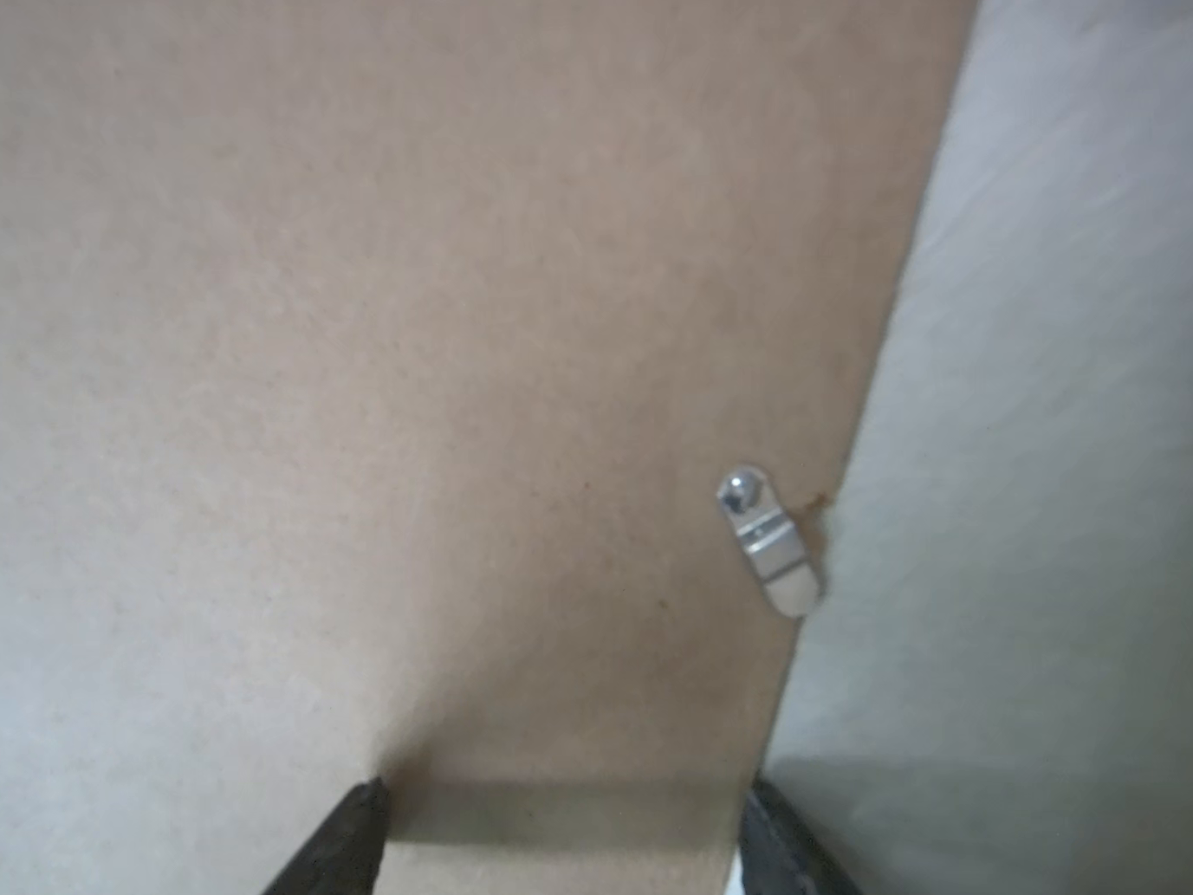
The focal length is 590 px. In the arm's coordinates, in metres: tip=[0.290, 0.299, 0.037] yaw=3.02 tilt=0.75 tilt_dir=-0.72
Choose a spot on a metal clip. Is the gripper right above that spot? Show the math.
Metal clip: at (764, 528)
Where the gripper would land: (560, 822)
Offset right in the picture: about 0.028 m
Offset up in the picture: about 0.046 m
Picture right, in the arm's axes = (cos(yaw), sin(yaw)) = (cos(3.02), sin(3.02)) = (-0.993, 0.121)
Picture up, in the arm's axes = (-sin(yaw), cos(yaw)) = (-0.121, -0.993)
Move = offset right * picture right + offset up * picture up = 0.028 * (-0.993, 0.121) + 0.046 * (-0.121, -0.993) = (-0.033, -0.042) m
New position = tip + move = (0.290, 0.299) + (-0.033, -0.042) = (0.257, 0.257) m
Length of the move = sqrt((-0.033)^2 + (-0.042)^2) = 0.053 m
Lined up (within 0.02 m)? 0.053 >= 0.02, so no
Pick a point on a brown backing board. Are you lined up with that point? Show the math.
Brown backing board: at (285, 319)
Where the gripper would land: (560, 822)
Offset right in the picture: about -0.030 m
Offset up in the picture: about 0.074 m
Picture right, in the arm's axes = (cos(yaw), sin(yaw)) = (cos(3.02), sin(3.02)) = (-0.993, 0.121)
Picture up, in the arm's axes = (-sin(yaw), cos(yaw)) = (-0.121, -0.993)
Move = offset right * picture right + offset up * picture up = -0.030 * (-0.993, 0.121) + 0.074 * (-0.121, -0.993) = (0.021, -0.077) m
New position = tip + move = (0.290, 0.299) + (0.021, -0.077) = (0.311, 0.222) m
Length of the move = sqrt(0.021^2 + (-0.077)^2) = 0.080 m
Lined up (within 0.02 m)? 0.080 >= 0.02, so no
